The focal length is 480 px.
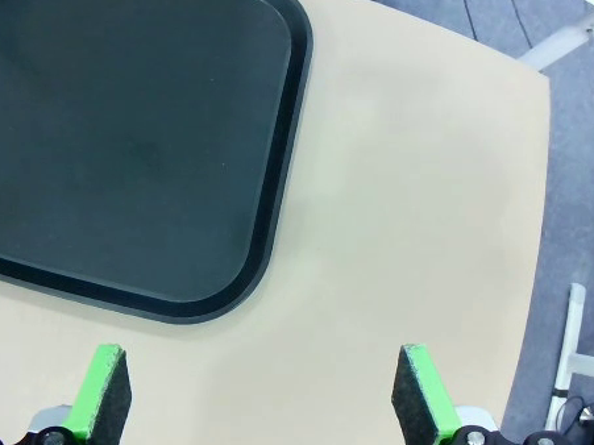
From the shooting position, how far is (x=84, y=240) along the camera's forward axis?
1.004ft

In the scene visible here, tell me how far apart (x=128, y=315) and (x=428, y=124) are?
27.2cm

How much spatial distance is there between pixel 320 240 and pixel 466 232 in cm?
12.2

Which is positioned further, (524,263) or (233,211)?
(524,263)

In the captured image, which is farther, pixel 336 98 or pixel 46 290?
pixel 336 98

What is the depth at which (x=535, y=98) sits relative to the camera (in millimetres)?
398

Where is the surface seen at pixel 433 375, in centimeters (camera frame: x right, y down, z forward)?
(4.0, 4.4, 12.9)

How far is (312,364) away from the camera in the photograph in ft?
1.090

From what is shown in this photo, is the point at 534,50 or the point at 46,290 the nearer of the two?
the point at 46,290

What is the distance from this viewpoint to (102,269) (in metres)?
0.307

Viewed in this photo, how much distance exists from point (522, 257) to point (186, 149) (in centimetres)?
28.6

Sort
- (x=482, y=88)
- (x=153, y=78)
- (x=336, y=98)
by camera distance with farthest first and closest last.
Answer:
(x=482, y=88) → (x=336, y=98) → (x=153, y=78)

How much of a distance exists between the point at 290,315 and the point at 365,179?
11.5 cm

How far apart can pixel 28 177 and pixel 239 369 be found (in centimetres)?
20.4

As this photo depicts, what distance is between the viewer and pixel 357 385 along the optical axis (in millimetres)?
337

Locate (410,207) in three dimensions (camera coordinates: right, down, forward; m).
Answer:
(0.087, -0.011, 0.359)

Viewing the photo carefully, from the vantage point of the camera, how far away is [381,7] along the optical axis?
14.79 inches

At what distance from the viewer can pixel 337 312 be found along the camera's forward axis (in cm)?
34.0

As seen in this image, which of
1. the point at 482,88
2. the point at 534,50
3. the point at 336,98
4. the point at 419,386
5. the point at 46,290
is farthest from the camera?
the point at 534,50

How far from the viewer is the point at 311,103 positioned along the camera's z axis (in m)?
0.353

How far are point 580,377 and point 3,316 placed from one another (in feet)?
5.371

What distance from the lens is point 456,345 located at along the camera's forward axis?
35.5 centimetres

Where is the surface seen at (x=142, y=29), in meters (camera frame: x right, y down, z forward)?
(-0.116, -0.147, 0.330)
